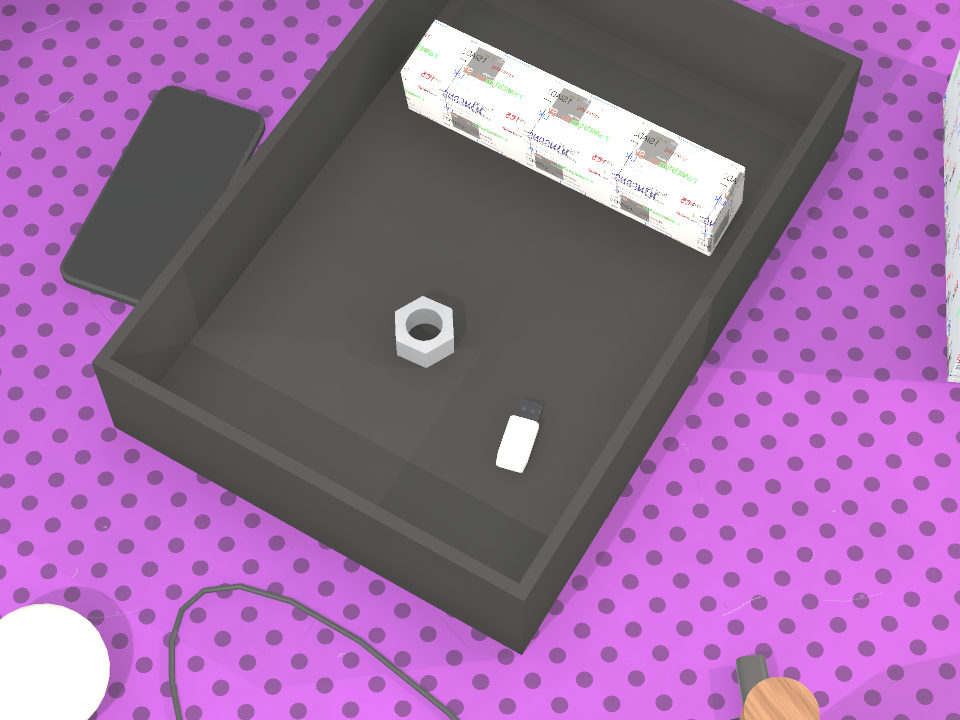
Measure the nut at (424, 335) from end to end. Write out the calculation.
Real size ≈ 4.0 cm
Edges: (422, 296), (426, 367)
Size in pixels = √((426 - 422)² + (367 - 296)²) = 71 px
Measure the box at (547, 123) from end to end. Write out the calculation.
Real size ≈ 20.9 cm
Edges: (410, 56), (733, 214)
Size in pixels = √((733 - 410)² + (214 - 56)²) = 360 px
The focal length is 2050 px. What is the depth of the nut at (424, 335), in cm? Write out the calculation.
Distance = focal length × real size / size in pixels = 2050 × 4.0 / 71 = 115.5 cm
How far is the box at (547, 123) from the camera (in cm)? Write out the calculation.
Distance = focal length × real size / size in pixels = 2050 × 20.9 / 360 = 119.0 cm
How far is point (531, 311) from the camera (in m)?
1.161
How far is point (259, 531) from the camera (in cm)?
110.0
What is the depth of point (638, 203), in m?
1.167
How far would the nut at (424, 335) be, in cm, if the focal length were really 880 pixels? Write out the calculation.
Distance = focal length × real size / size in pixels = 880 × 4.0 / 71 = 49.6 cm
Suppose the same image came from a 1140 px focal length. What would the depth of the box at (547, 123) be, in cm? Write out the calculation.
Distance = focal length × real size / size in pixels = 1140 × 20.9 / 360 = 66.2 cm
